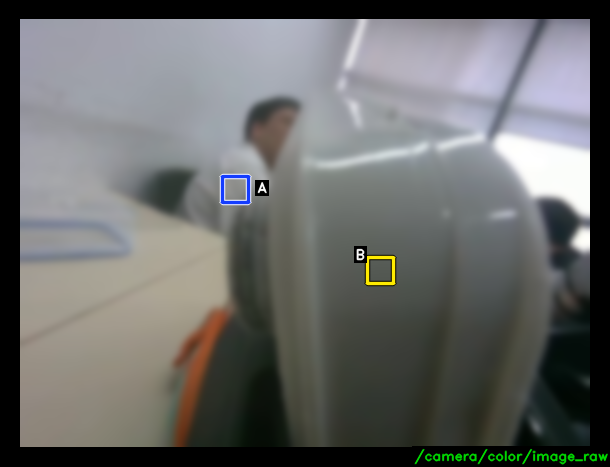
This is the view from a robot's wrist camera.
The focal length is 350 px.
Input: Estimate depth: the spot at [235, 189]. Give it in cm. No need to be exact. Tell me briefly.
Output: Close to 94 cm.
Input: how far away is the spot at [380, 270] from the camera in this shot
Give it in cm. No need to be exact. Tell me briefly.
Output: Depth: 5 cm.
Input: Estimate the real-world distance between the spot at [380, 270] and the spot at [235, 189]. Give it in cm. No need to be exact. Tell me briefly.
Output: Approximately 91 cm.
